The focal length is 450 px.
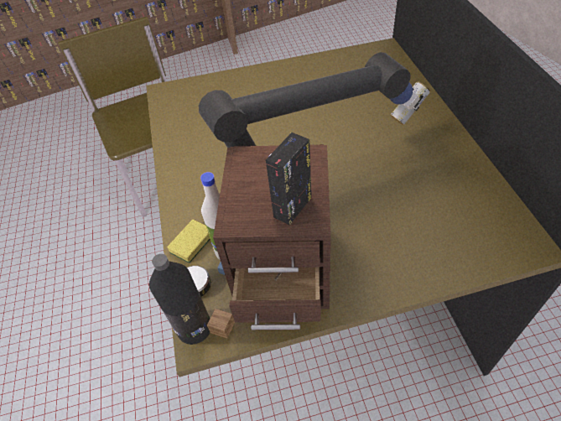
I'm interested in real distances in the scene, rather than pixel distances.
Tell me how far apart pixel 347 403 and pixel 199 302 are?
1.07 metres

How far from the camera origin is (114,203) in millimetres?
2612

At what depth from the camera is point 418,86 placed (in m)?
1.38

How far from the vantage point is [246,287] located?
42.32 inches

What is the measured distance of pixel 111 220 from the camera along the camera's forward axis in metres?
2.53

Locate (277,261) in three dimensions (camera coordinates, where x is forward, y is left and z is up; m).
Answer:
(0.964, 0.007, -0.108)

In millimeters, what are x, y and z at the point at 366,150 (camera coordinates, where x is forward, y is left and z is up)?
(1506, -290, 201)

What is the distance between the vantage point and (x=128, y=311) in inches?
85.35

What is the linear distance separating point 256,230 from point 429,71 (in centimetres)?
112.9

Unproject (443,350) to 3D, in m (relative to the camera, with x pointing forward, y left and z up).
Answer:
(1.924, -0.702, -0.606)

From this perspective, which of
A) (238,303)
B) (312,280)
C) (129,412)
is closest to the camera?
(238,303)

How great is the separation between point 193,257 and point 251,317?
34.8 centimetres

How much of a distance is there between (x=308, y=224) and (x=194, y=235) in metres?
0.47

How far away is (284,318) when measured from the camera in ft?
3.27

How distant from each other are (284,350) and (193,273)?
0.93 m

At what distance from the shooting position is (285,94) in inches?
43.36

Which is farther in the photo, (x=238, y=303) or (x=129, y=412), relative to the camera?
(x=129, y=412)

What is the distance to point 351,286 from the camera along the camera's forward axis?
3.896 ft

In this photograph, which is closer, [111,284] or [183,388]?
[183,388]

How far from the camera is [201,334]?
1.10 metres

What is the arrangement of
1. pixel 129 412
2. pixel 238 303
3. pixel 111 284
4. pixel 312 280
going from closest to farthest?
pixel 238 303 → pixel 312 280 → pixel 129 412 → pixel 111 284

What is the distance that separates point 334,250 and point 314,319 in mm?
304

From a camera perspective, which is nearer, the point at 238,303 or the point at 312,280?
the point at 238,303
